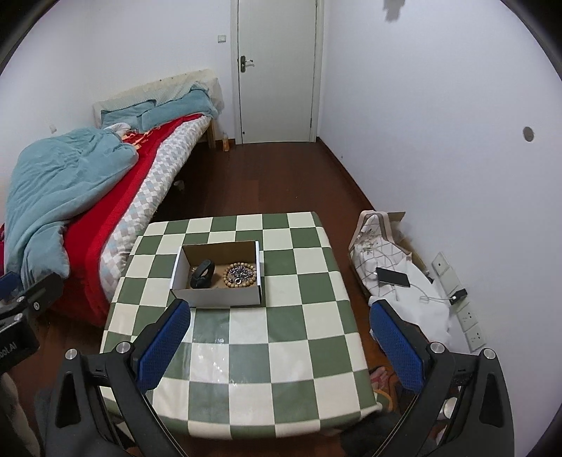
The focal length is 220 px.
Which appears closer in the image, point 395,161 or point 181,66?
point 395,161

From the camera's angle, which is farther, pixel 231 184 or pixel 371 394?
pixel 231 184

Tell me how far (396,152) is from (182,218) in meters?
1.30

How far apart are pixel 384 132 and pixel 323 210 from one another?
62.7cm

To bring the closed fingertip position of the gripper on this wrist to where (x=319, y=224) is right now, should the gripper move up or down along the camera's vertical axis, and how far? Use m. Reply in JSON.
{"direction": "up", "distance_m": 0.079}

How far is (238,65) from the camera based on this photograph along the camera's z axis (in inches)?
62.17

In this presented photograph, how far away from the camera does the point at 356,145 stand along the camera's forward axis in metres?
1.39

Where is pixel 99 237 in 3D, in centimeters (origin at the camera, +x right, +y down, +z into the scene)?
(-53.4, -0.5, 48.1)

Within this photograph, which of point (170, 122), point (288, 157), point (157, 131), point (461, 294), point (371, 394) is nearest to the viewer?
point (371, 394)

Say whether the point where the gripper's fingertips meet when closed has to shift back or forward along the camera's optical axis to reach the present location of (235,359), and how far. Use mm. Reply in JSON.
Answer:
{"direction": "forward", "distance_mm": 208}

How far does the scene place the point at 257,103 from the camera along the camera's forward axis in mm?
1910

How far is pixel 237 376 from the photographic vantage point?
12.39 inches

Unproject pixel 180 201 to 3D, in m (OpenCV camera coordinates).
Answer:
(-0.709, -0.270, 1.421)

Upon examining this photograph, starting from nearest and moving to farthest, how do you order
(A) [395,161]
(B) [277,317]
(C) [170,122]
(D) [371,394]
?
(D) [371,394] < (B) [277,317] < (A) [395,161] < (C) [170,122]

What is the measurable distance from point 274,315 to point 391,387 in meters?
0.62

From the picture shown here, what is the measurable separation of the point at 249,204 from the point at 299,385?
120.8cm

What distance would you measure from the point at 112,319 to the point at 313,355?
442 millimetres

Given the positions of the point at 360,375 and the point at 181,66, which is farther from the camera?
the point at 181,66

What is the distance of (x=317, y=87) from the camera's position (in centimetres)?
181.8

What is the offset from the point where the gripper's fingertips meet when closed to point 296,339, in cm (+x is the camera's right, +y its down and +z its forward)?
(3.0, 14.9, 24.0)

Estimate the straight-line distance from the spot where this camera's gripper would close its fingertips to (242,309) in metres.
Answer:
0.31

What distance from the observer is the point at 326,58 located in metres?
1.52

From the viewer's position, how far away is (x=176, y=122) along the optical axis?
137.3cm

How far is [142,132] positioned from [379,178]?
1.84 m

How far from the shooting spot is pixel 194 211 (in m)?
1.34

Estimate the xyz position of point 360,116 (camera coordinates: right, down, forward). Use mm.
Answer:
(552, -835, 1235)

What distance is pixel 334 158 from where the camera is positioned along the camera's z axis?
6.079 feet
